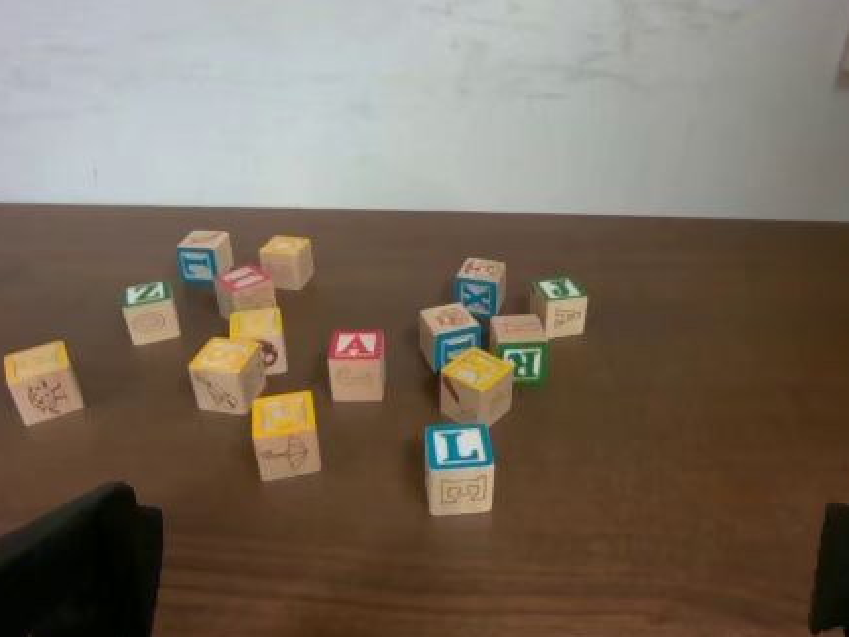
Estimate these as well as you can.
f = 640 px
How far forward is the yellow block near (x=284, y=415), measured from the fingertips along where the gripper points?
~19.4 centimeters
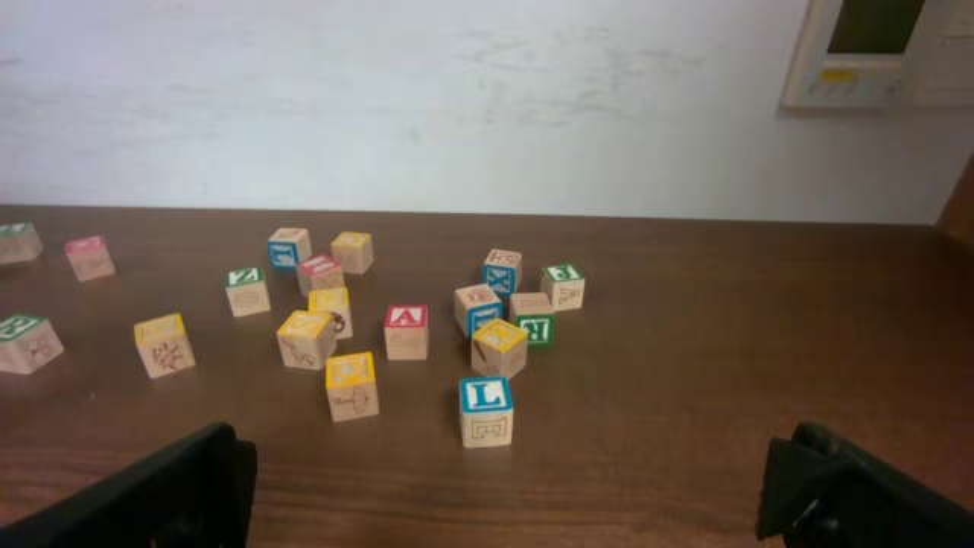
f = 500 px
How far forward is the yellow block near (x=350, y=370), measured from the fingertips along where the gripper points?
~19.4 centimeters
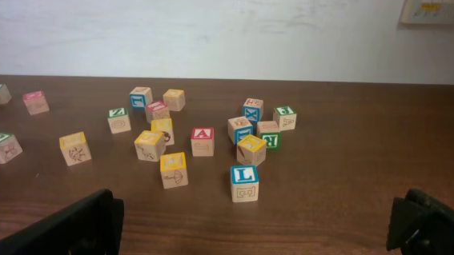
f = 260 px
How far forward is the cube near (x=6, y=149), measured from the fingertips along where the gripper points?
~23.1 centimeters
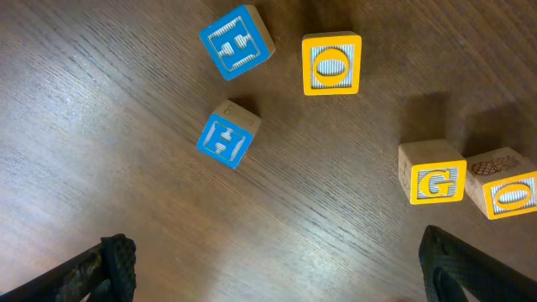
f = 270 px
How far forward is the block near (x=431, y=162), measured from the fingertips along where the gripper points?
~7.3 centimeters
